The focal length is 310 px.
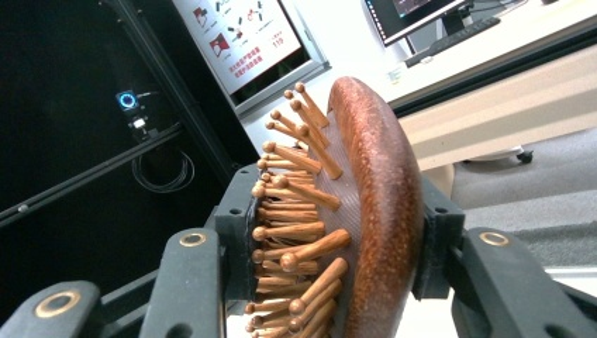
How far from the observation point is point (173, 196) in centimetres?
140.8

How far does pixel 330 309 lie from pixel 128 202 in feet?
4.586

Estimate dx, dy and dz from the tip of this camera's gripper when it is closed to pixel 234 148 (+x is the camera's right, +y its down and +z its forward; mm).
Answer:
(-309, -103, 1342)

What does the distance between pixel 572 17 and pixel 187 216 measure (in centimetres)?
154.7

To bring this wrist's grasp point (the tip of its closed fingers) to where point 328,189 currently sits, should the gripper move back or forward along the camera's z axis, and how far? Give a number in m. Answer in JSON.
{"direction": "back", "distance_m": 0.020}

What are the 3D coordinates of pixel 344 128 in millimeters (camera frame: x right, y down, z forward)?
(14, -12, 89)

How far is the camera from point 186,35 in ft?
4.385

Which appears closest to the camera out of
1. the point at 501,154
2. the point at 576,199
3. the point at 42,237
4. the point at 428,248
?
the point at 428,248

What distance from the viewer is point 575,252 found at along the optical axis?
3.283 ft

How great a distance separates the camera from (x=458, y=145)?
123.7cm

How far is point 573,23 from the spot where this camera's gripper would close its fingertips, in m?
1.101

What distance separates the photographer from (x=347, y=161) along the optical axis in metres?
0.090

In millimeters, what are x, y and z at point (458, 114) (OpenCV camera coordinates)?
(619, -209, 1174)

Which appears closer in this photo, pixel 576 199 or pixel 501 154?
pixel 576 199

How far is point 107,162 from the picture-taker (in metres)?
1.161

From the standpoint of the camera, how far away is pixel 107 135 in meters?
1.238

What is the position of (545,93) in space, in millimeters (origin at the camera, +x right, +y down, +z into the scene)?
(833, -253, 1020)

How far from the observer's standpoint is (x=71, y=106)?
1160 millimetres

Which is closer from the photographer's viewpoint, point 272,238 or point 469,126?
point 272,238

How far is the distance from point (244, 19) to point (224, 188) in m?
0.784

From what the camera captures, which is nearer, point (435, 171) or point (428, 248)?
point (428, 248)

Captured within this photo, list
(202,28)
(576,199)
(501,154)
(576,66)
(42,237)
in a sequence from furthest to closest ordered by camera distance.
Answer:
(501,154)
(202,28)
(576,199)
(42,237)
(576,66)

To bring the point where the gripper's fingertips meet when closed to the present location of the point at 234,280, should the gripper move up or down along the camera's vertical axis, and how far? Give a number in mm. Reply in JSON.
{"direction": "down", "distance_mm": 24}

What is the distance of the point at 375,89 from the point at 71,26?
49.02 inches

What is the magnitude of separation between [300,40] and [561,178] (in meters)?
1.271

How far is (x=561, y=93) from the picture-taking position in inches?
39.50

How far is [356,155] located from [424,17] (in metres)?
1.581
